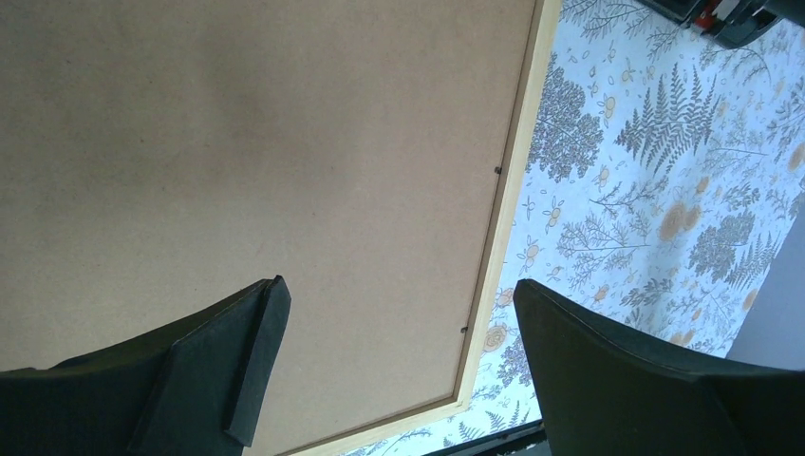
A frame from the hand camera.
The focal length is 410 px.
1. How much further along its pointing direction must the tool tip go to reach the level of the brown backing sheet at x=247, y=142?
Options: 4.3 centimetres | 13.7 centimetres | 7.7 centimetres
7.7 centimetres
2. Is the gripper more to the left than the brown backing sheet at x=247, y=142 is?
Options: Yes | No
No
